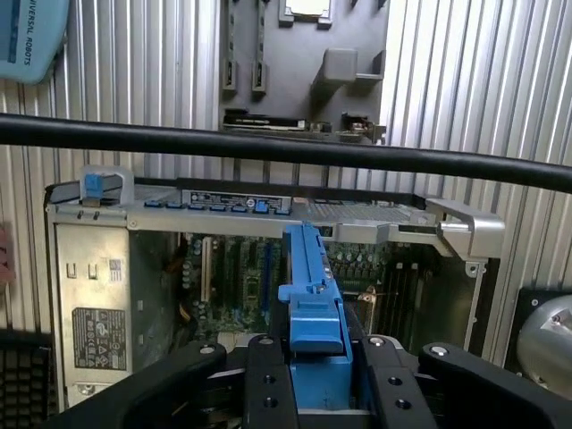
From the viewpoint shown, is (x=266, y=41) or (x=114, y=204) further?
(x=266, y=41)

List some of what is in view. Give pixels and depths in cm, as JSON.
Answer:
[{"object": "blue cap", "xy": [318, 329], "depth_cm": 11.4}]

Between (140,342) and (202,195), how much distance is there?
191 mm

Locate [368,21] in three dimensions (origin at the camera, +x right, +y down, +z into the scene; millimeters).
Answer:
(102, -243, 429)

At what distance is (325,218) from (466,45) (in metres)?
0.316

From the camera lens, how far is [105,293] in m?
0.327

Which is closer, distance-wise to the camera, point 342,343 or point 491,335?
point 342,343

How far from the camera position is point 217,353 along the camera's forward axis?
10.0 cm

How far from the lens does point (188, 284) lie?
1.560 ft

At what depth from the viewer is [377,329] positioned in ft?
1.633

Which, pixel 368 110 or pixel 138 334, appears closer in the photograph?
pixel 138 334

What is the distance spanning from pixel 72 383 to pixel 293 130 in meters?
0.342

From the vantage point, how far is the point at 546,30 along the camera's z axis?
44.6 cm

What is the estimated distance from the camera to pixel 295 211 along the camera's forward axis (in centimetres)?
35.9

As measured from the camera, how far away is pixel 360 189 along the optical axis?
478 mm

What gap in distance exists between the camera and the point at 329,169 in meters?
0.472

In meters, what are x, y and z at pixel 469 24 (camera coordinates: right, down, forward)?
(0.234, -0.246, 0.441)

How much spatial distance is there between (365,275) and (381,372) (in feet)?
1.312
